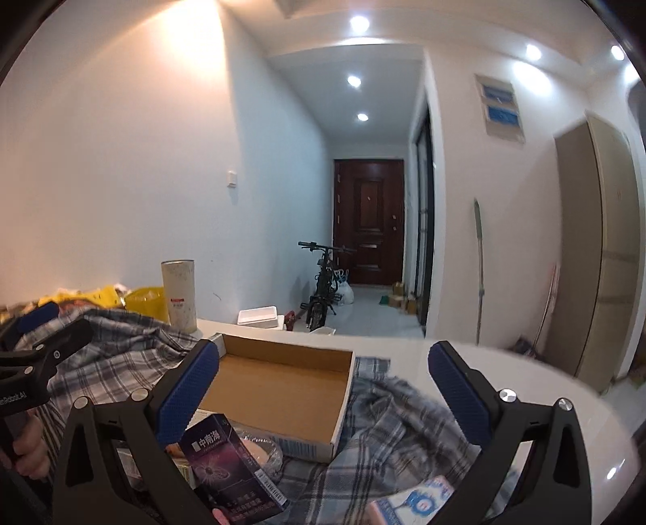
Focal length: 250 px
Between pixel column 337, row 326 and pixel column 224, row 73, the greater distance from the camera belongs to pixel column 337, row 326.
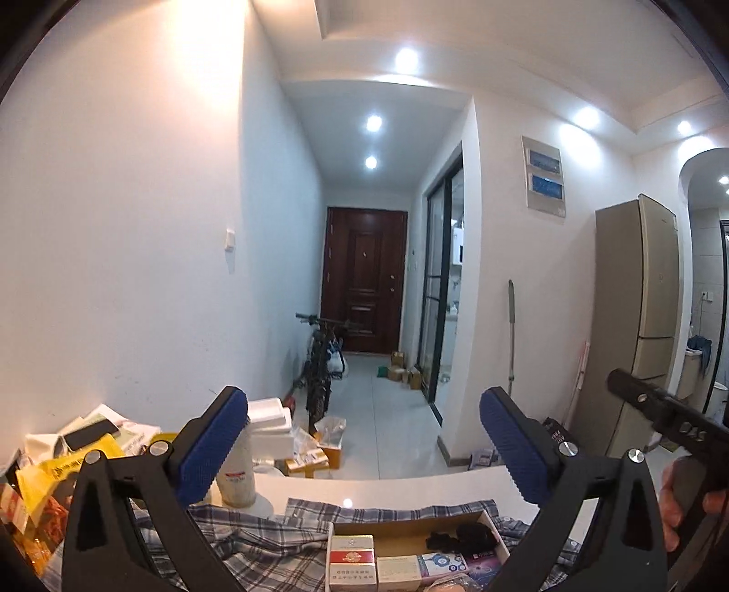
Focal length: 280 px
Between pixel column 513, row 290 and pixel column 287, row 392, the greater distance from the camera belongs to pixel column 287, row 392.
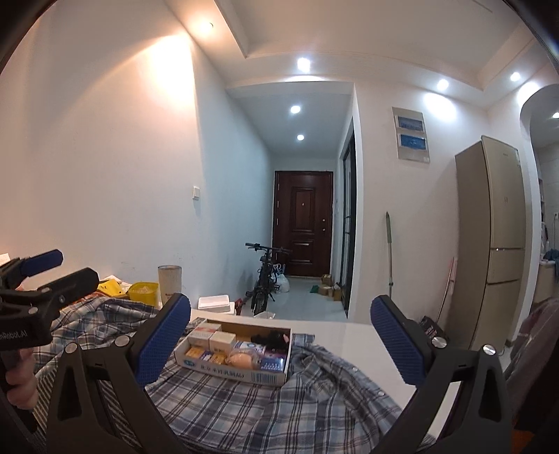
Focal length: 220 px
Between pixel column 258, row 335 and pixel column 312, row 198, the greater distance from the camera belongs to pixel column 312, row 198.
